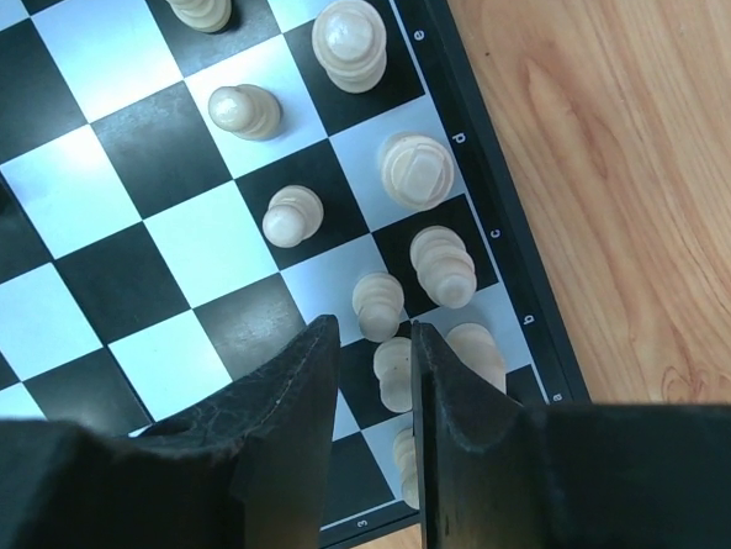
the spot at pixel x=208, y=268 camera range (inches):
6.7
depth reading for the spot at pixel x=335, y=454 (inches):
7.4
distance camera to the spot at pixel x=632, y=27 (inches):
6.4
distance from camera to the spot at pixel x=10, y=350 (inches):
7.1
camera depth of the spot at pixel x=632, y=25 (inches):
6.4
the spot at pixel x=259, y=206 distance from lens (inches):
6.5
range the spot at pixel x=10, y=350 to the spot at pixel x=335, y=454 (inches):
4.5
the spot at pixel x=695, y=235 depth (from camera) (inches):
7.1
